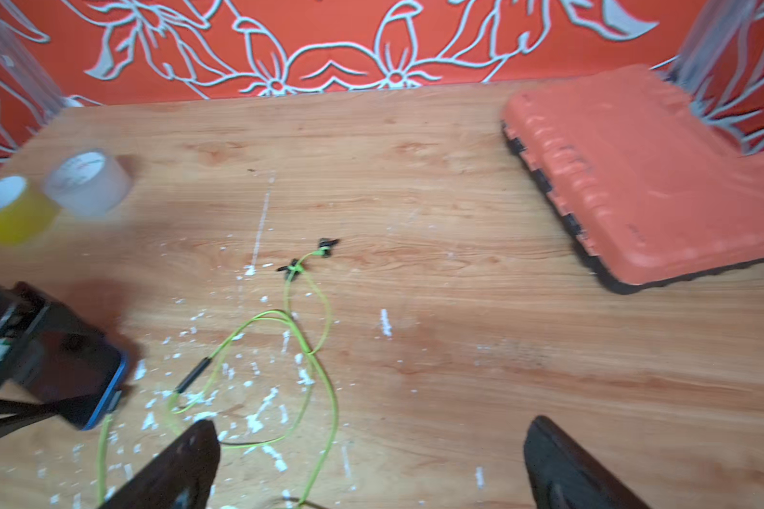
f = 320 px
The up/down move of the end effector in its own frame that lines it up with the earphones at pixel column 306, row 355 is 0.140 metres down.
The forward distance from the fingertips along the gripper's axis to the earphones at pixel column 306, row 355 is 0.180 metres.
